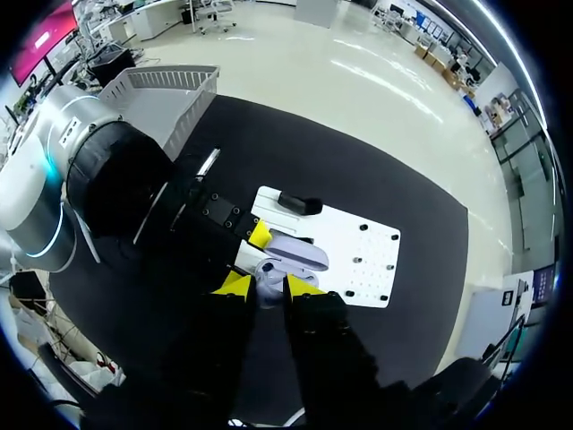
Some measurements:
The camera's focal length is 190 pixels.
nearer to lens (point column 346, row 167 / point column 433, row 149): point column 346, row 167
proximity winner point column 379, row 303 vs point column 168, row 186: point column 168, row 186
point column 332, row 267 distance from viewpoint: 0.295 meters
depth of point column 315, row 127: 0.374 meters
